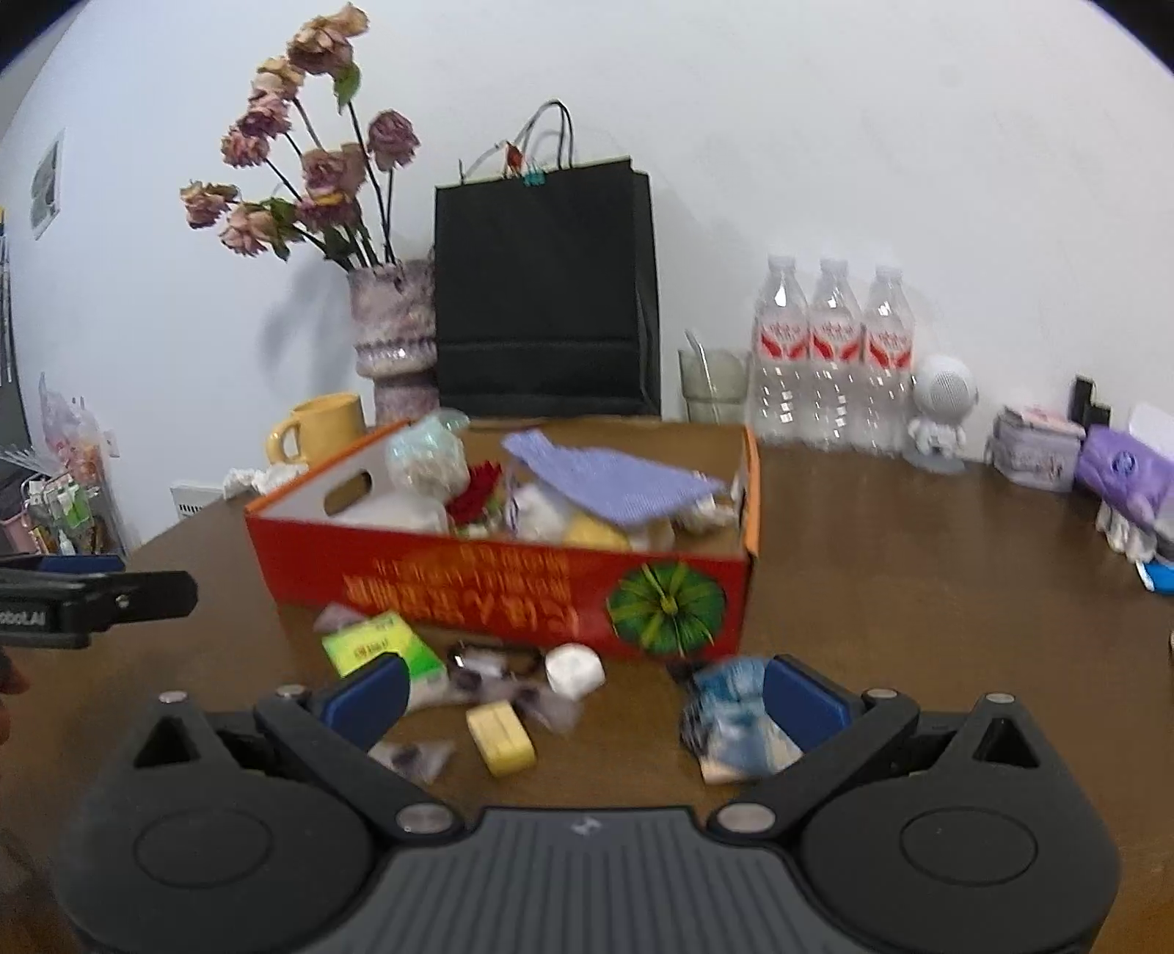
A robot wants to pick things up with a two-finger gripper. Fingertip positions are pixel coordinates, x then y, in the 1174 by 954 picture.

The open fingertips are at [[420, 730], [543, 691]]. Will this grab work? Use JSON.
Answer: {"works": false, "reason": "slips"}

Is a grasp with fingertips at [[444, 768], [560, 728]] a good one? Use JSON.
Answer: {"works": true}

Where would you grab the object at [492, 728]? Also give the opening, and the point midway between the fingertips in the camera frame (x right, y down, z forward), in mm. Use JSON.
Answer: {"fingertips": [[457, 760], [543, 729]], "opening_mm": 43, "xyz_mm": [-41, 99, 236]}

